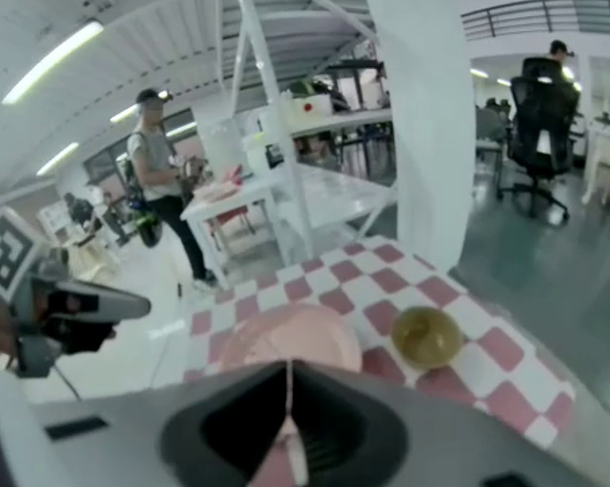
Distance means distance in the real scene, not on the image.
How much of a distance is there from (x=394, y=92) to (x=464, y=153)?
347mm

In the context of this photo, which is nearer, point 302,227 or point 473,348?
point 473,348

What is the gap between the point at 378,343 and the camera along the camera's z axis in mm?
331

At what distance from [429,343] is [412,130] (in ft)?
2.33

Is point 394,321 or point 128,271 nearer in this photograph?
point 394,321

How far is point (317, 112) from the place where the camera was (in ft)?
2.47

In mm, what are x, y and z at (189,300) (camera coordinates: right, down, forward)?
(-1071, 516, 1659)

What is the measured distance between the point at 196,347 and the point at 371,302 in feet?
1.35

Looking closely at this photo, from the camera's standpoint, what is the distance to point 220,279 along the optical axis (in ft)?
4.45

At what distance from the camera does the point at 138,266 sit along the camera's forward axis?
2584 millimetres

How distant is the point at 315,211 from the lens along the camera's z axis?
1.05 m

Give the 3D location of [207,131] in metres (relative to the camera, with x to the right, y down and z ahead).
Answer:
(-2.334, -2.782, 4.336)

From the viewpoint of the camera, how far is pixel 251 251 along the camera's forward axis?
85.23 inches

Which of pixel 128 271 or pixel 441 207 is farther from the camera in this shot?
pixel 128 271

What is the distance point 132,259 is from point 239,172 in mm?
2609

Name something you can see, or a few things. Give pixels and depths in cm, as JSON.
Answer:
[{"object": "plate", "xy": [290, 333], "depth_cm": 38.3}]

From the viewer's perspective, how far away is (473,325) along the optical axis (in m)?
0.30

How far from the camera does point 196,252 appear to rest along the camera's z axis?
161.9cm
